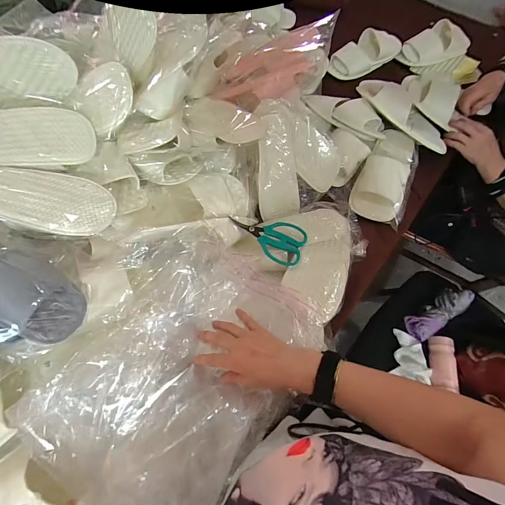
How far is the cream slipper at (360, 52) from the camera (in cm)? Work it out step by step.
Opposite edges: (334, 77), (391, 35)
Physical span across the view: about 21.9 cm
Span in pixels = sqrt((391 - 334)^2 + (77 - 35)^2) = 71 px
Focal length: about 290 px
Depth = focal length * physical span / span in pixels = 290 * 21.9 / 71 = 89.5 cm
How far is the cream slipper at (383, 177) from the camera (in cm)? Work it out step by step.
Opposite edges: (397, 130), (371, 220)
Physical span across the view: about 22.2 cm
Span in pixels = sqrt((397 - 371)^2 + (220 - 130)^2) = 94 px
Depth = focal length * physical span / span in pixels = 290 * 22.2 / 94 = 68.5 cm
